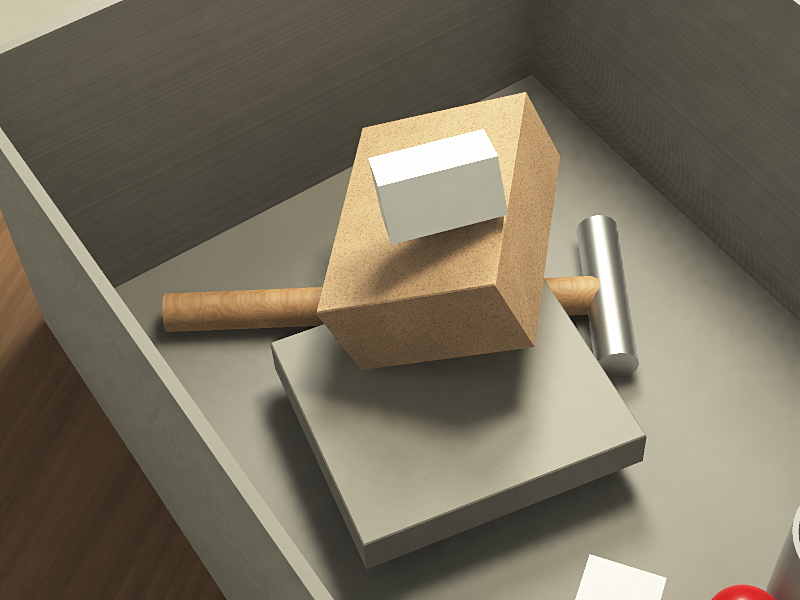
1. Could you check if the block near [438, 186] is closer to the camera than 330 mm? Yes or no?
No
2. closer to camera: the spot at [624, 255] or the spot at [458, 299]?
spot at [458, 299]
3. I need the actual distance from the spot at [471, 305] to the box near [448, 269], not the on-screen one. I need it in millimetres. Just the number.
23
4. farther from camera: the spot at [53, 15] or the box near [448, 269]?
spot at [53, 15]
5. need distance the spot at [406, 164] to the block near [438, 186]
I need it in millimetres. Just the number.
22
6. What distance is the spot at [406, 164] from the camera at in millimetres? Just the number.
739
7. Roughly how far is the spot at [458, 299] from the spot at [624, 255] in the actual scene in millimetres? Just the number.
212
